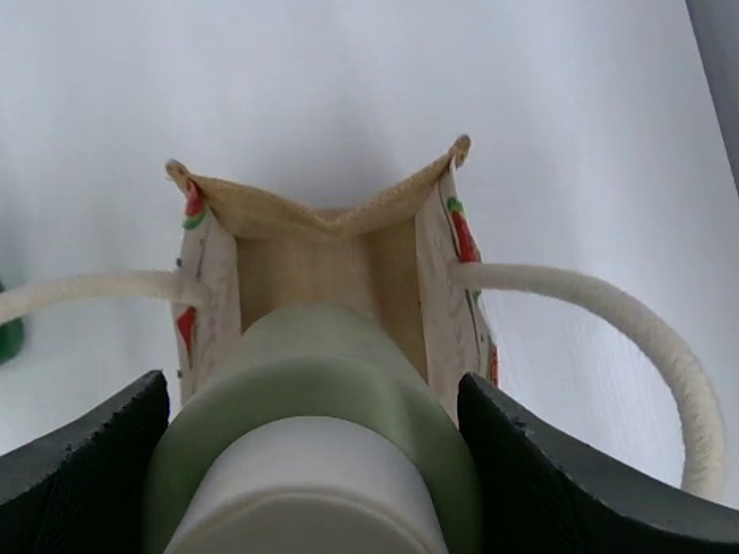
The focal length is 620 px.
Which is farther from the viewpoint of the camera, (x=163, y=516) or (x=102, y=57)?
(x=102, y=57)

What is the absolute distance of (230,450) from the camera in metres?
0.109

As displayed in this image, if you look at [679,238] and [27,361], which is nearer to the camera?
[27,361]

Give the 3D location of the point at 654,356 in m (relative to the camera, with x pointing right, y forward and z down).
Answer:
(0.075, 0.167, 0.021)

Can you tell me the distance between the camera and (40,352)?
0.388m

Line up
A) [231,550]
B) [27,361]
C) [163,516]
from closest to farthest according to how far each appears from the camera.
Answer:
1. [231,550]
2. [163,516]
3. [27,361]

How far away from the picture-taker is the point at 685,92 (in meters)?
0.434

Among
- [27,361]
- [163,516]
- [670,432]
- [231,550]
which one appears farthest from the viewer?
[670,432]

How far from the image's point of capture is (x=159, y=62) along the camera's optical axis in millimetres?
411

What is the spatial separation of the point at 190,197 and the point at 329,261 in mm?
159

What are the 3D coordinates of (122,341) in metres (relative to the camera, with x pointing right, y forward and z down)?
(-0.161, 0.393, 0.042)

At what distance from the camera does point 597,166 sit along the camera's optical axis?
42.5cm

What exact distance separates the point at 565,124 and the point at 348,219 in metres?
0.237

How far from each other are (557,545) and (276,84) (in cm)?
38.1

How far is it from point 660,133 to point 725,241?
84mm

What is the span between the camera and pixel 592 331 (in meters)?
0.416

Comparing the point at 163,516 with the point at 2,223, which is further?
the point at 2,223

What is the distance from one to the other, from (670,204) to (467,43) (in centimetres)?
17.3

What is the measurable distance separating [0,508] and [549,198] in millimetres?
396

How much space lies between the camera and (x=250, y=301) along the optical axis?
393 millimetres

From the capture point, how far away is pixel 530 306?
1.358 feet

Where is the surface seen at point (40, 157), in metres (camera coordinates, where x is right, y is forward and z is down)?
(-0.219, 0.400, -0.080)

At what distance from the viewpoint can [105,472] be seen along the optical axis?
0.309ft
